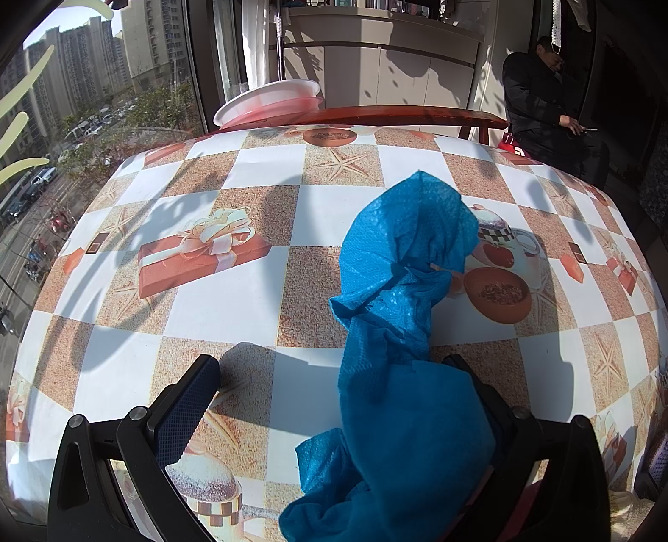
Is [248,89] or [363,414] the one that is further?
[248,89]

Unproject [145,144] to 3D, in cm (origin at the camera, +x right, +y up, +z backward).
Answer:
(-66.5, 46.3, -66.7)

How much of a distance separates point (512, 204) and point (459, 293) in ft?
0.437

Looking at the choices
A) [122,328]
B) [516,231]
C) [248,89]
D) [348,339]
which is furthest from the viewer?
[248,89]

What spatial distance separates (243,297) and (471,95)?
1.725 meters

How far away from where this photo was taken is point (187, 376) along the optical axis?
83 millimetres

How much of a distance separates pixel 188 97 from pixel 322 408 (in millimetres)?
1046

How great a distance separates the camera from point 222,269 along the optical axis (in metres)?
0.144

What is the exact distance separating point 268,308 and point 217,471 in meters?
0.085

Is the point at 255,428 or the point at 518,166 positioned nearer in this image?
the point at 255,428

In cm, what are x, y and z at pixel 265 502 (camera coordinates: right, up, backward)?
(-2.7, -9.3, -7.1)

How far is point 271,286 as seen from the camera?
5.41 inches

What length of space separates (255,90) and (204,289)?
720 millimetres

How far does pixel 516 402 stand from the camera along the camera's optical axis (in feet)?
0.313

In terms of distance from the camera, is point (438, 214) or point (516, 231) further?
point (516, 231)

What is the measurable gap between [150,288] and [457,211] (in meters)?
0.168

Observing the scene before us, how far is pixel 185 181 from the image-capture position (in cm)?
20.2

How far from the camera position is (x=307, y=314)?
0.127 meters

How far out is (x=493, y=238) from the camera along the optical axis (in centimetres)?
16.6

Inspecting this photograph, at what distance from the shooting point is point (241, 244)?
6.13 inches

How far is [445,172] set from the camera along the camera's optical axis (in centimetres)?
20.9

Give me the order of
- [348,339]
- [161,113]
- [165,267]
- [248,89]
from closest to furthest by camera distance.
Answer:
[348,339] → [165,267] → [161,113] → [248,89]

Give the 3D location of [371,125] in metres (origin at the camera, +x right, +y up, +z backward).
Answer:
(0.098, 0.381, -0.598)
